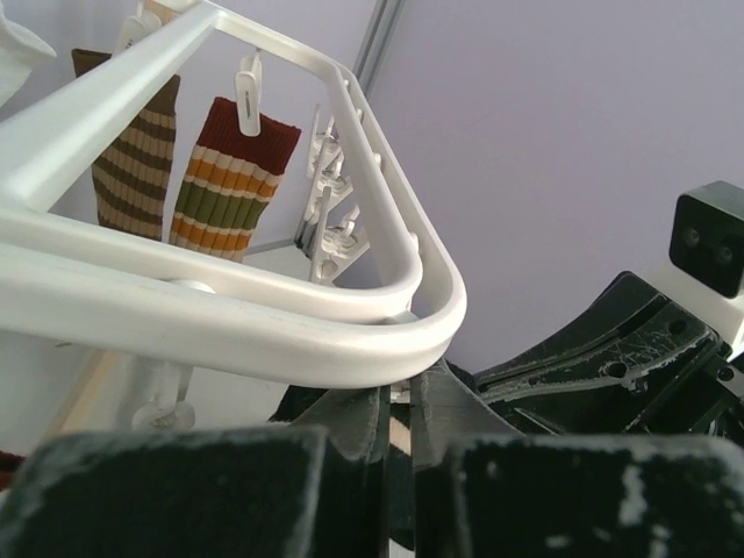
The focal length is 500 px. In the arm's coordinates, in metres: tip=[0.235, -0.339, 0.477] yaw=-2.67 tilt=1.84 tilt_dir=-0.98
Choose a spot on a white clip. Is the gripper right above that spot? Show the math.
White clip: pixel (251, 66)
Going straight down, the gripper lands at: (404, 340)
Gap right in the picture ≈ -0.108 m
Gap up in the picture ≈ 0.250 m
Picture right, in the arm's axes = (cos(yaw), sin(yaw)) = (cos(-2.67), sin(-2.67)) = (-0.891, -0.454)
Picture up, in the arm's axes = (-sin(yaw), cos(yaw)) = (0.454, -0.891)
Move = gap right × picture right + gap up × picture up = -0.108 × (-0.891, -0.454) + 0.250 × (0.454, -0.891) = (0.210, -0.174) m
Goal = tip + move = (0.235, -0.339) + (0.210, -0.174) = (0.445, -0.513) m
Length of the move = √(0.210² + (-0.174)²) = 0.273 m
Lined up (within 0.02 m)? 0.273 ≥ 0.02, so no
